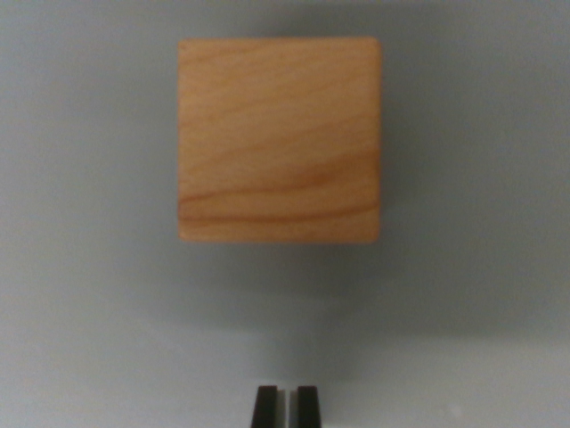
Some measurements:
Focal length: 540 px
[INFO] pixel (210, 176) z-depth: 116 millimeters
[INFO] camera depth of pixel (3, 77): 161 millimeters
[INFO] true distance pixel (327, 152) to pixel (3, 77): 106 millimeters
